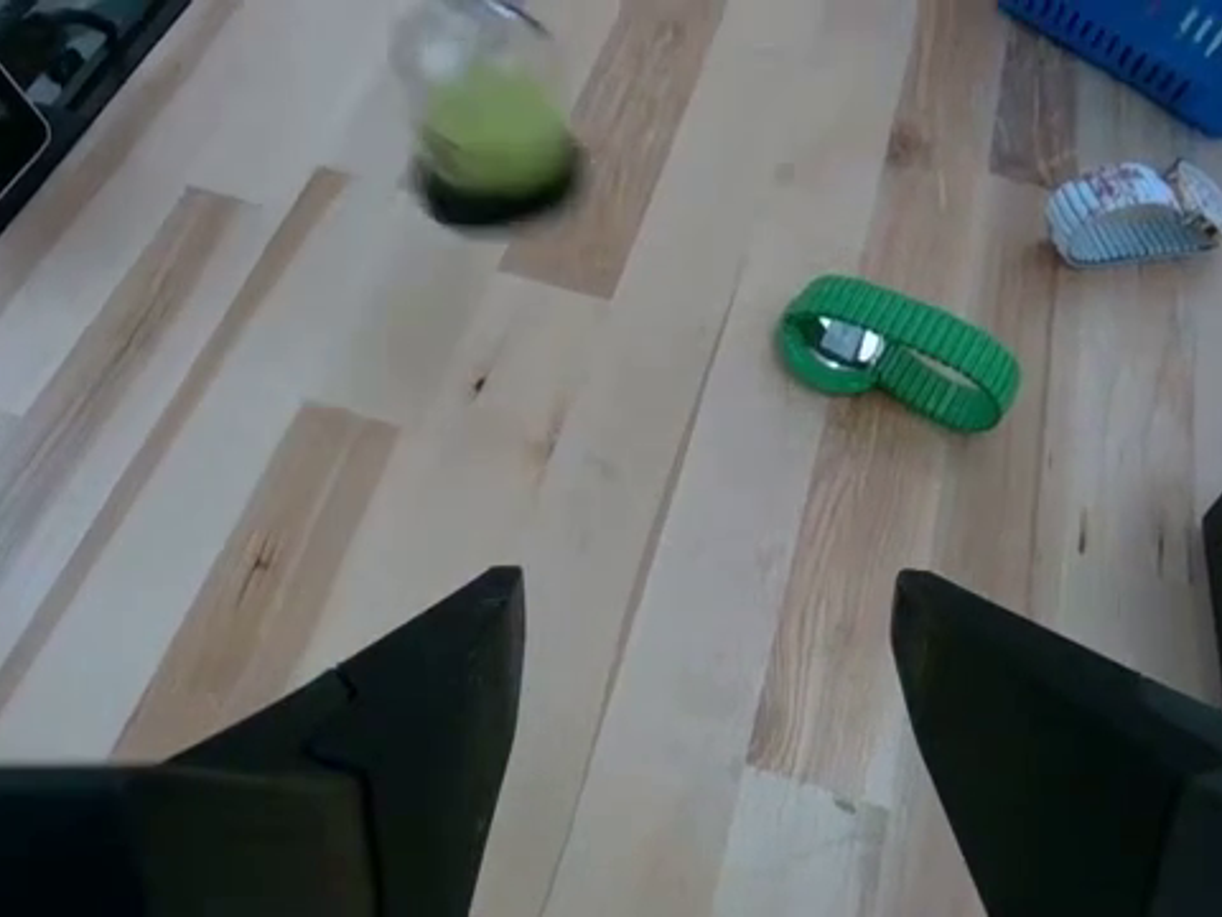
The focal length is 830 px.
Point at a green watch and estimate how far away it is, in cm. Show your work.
Location: (866, 340)
Endpoints: (785, 317), (1014, 394)
Apparent size = sqrt((1014 - 785)**2 + (394 - 317)**2) = 242 px
Physical size ~ 8.1 cm
Distance = focal length * physical size / apparent size = 830 * 8.1 / 242 = 27.8 cm
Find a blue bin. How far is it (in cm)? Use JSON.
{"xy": [1218, 54], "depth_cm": 33.9}
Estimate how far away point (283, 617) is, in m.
0.257
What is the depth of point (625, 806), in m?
0.238
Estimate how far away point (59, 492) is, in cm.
27.1
